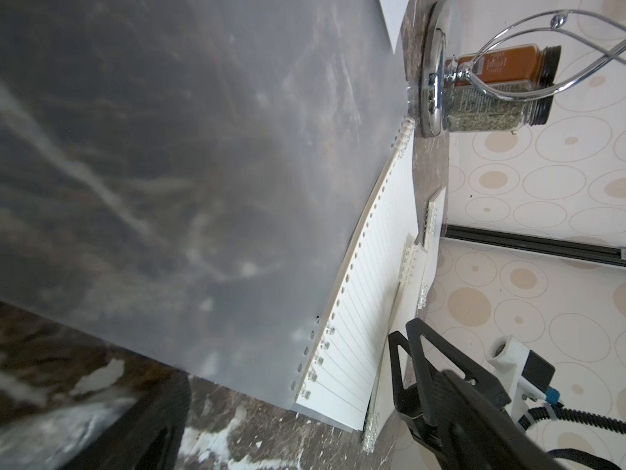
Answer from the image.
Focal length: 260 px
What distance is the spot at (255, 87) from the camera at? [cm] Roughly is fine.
Roughly 10 centimetres
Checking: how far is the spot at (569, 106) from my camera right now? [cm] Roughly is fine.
Roughly 47 centimetres
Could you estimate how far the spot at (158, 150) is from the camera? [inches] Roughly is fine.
Roughly 3 inches
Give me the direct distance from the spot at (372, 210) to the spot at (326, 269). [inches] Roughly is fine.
Roughly 3 inches
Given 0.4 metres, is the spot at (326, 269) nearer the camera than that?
Yes
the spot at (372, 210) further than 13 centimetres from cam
Yes
